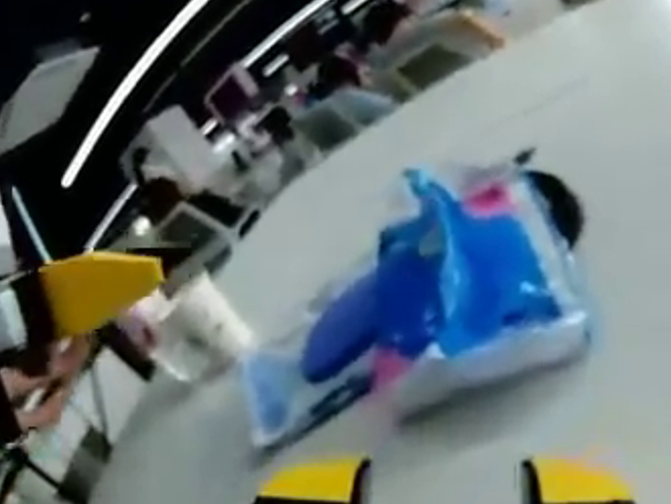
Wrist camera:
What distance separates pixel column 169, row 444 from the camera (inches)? 15.2 in.
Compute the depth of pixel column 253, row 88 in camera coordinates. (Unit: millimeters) 3312 mm.
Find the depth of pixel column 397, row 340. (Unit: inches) 8.3 in.
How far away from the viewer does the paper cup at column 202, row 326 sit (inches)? 16.1 in.
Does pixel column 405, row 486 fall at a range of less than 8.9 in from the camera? Yes.
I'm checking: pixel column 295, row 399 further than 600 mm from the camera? No.
